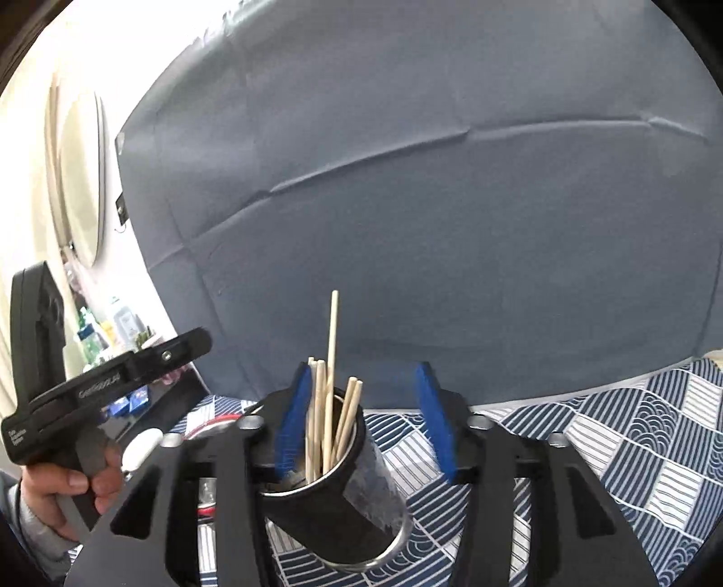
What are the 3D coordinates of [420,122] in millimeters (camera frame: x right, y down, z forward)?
(53, -156, 203)

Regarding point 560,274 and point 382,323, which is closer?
point 560,274

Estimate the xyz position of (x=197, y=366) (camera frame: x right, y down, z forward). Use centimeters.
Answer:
(-35.2, 14.2, 51.5)

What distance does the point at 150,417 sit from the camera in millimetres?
402

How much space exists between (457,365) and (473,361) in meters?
0.020

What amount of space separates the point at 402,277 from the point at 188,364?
52.1 centimetres

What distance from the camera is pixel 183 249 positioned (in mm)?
368

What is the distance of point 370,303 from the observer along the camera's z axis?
11.82 inches

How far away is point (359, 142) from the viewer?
0.747 feet

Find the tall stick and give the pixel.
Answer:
[333,325]

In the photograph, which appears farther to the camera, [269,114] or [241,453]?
[269,114]

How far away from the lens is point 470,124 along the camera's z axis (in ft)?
0.622

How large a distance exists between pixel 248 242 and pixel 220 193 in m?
0.077

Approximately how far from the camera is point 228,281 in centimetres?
36.0

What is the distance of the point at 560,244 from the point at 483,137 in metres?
0.120

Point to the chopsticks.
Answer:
(328, 421)

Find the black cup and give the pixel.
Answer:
[337,492]

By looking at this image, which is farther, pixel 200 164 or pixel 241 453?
pixel 200 164

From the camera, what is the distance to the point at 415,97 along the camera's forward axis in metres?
0.193

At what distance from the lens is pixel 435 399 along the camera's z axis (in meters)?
0.092
